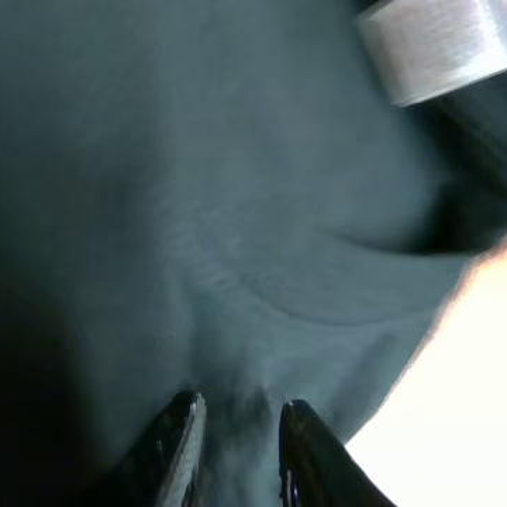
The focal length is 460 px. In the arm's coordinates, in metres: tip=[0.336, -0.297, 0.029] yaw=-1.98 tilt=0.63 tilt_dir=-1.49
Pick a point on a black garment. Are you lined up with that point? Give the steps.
Black garment: at (133, 210)
Going straight down, the gripper lands at: (176, 363)
Gap right in the image ≈ -0.011 m
Gap up in the image ≈ 0.041 m
Image right, in the arm's axes = (cos(yaw), sin(yaw)) = (cos(-1.98), sin(-1.98)) = (-0.398, -0.917)
Image up, in the arm's axes = (-sin(yaw), cos(yaw)) = (0.917, -0.398)
Move = gap right × image right + gap up × image up = -0.011 × (-0.398, -0.917) + 0.041 × (0.917, -0.398) = (0.042, -0.006) m
Goal = tip + move = (0.336, -0.297) + (0.042, -0.006) = (0.378, -0.303) m
Distance to move = √(0.042² + (-0.006)²) = 0.042 m
Lined up (within 0.02 m)? 0.042 ≥ 0.02, so no
